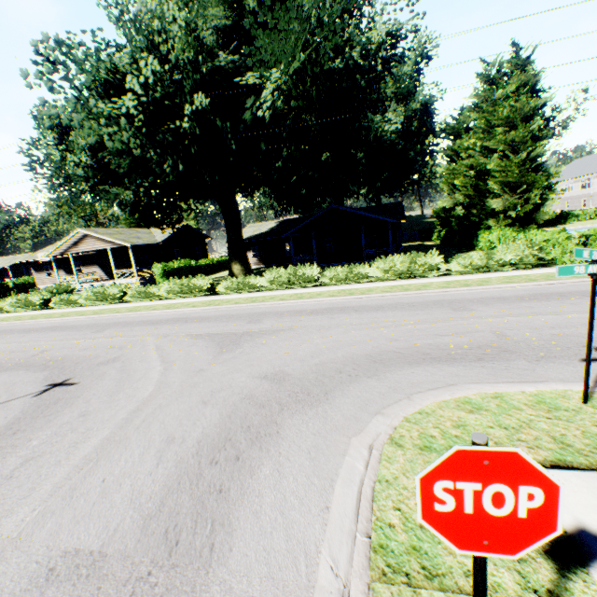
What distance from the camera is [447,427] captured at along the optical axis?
4.67 metres

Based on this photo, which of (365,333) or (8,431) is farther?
(365,333)

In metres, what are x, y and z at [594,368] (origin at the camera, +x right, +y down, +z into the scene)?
(5.88, 1.40, 5.93)

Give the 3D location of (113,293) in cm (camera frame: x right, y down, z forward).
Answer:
(-1329, -37, 2142)

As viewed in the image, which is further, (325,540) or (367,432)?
(367,432)

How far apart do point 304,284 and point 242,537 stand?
50.7 feet

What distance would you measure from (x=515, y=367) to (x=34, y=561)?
845cm

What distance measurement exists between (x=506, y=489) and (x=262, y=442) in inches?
174

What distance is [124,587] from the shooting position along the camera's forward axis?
308 cm

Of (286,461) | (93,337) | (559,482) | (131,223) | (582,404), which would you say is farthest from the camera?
(131,223)

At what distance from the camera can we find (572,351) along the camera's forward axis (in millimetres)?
6750

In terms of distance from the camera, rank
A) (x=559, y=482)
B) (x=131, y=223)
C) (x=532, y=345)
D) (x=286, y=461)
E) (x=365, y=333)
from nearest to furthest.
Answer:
(x=559, y=482) → (x=286, y=461) → (x=532, y=345) → (x=365, y=333) → (x=131, y=223)

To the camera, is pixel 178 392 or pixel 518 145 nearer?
pixel 178 392

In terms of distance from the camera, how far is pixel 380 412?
539 cm

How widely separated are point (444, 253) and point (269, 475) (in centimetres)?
2920

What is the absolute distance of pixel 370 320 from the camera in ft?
35.6

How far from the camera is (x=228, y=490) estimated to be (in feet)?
13.6

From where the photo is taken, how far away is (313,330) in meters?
10.5

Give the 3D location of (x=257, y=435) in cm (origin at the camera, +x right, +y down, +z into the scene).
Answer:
(-71, 238, 520)

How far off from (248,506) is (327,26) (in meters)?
16.4

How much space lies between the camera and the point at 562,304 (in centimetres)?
996

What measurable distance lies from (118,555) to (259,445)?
214 cm

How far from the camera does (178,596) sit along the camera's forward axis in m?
2.94
